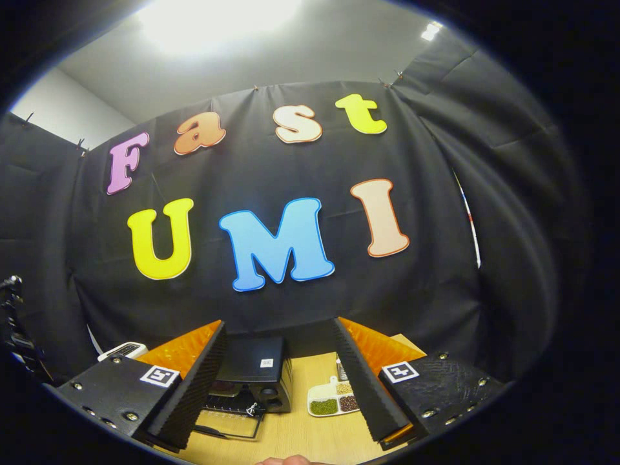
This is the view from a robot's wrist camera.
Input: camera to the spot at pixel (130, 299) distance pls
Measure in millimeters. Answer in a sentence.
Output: The camera sees the spot at pixel (130, 299) at a depth of 552mm.
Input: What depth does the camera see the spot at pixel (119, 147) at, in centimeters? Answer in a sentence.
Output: Looking through the camera, the spot at pixel (119, 147) is about 63.4cm away.
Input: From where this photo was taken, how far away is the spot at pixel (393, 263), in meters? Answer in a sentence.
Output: The spot at pixel (393, 263) lies at roughly 0.715m from the camera.
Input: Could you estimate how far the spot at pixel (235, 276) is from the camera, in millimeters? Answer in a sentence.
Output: Seen from the camera, the spot at pixel (235, 276) lies at a depth of 636mm.
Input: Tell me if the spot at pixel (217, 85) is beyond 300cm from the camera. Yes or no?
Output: no
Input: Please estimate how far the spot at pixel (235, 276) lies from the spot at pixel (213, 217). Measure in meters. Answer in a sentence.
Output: From the spot at pixel (235, 276) to the spot at pixel (213, 217) it is 0.244m.
